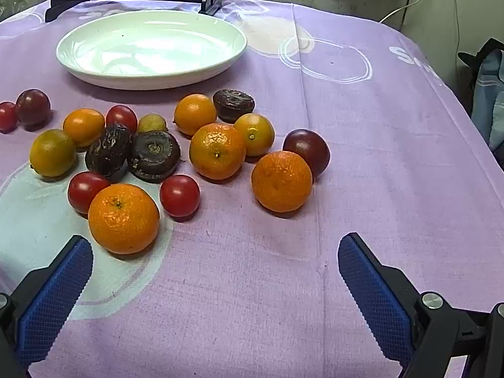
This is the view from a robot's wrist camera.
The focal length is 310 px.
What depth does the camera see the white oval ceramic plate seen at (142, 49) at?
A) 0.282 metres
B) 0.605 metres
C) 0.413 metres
C
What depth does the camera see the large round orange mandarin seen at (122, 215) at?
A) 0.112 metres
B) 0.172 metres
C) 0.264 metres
B
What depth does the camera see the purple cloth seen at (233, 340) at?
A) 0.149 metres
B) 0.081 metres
A
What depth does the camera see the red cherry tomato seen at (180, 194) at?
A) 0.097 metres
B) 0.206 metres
B
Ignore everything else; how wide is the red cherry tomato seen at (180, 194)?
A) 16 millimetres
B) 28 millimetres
B
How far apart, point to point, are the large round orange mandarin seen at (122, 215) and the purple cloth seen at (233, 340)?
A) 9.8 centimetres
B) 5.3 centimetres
A
